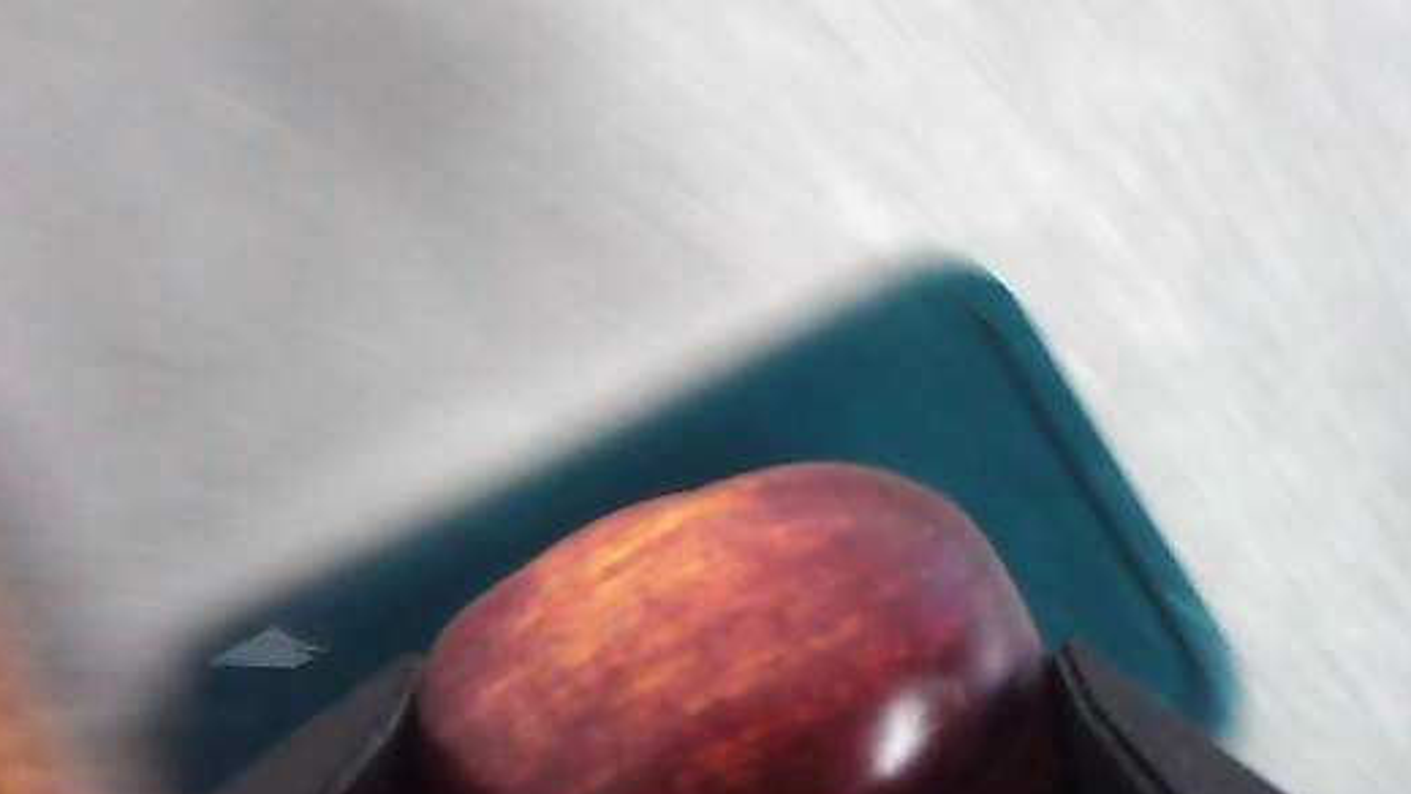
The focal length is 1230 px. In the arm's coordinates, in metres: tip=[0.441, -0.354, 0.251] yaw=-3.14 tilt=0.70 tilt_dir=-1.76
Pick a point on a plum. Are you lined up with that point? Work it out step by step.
Plum: at (748, 751)
Spot straight below the gripper: (756, 687)
Offset right in the image ≈ -0.006 m
Offset up in the image ≈ -0.008 m
Image right, in the arm's axes = (cos(yaw), sin(yaw)) = (cos(-3.14), sin(-3.14)) = (-1.000, -0.002)
Image up, in the arm's axes = (-sin(yaw), cos(yaw)) = (0.002, -1.000)
Move = offset right * image right + offset up * image up = -0.006 * (-1.000, -0.002) + (-0.008) * (0.002, -1.000) = (0.006, 0.008) m
Goal = tip + move = (0.441, -0.354) + (0.006, 0.008) = (0.447, -0.346) m
Length of the move = sqrt(0.006^2 + 0.008^2) = 0.010 m
Lined up (within 0.02 m)? 0.010 < 0.02, so yes
